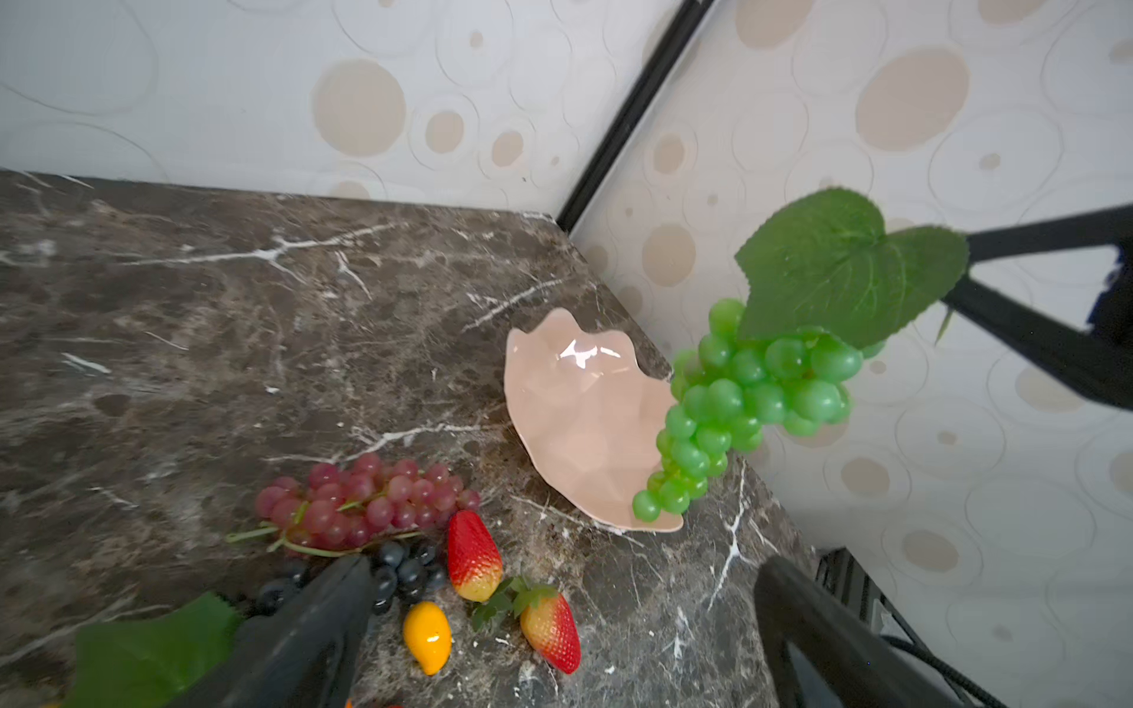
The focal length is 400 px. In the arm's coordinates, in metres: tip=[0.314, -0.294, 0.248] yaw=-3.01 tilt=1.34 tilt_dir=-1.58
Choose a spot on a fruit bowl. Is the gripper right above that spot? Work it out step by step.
Fruit bowl: at (588, 409)
Spot straight below the gripper: below the picture
Offset right in the picture ≈ 0.169 m
Offset up in the picture ≈ 0.282 m
Picture right, in the arm's axes = (cos(yaw), sin(yaw)) = (cos(-3.01), sin(-3.01)) = (-0.991, -0.131)
Picture up, in the arm's axes = (-sin(yaw), cos(yaw)) = (0.131, -0.991)
Move = offset right × picture right + offset up × picture up = 0.169 × (-0.991, -0.131) + 0.282 × (0.131, -0.991) = (-0.131, -0.302) m
Goal = tip + move = (0.314, -0.294) + (-0.131, -0.302) = (0.183, -0.596) m
Length of the move = √((-0.131)² + (-0.302)²) = 0.329 m
Lined up (within 0.02 m)? 0.329 ≥ 0.02, so no
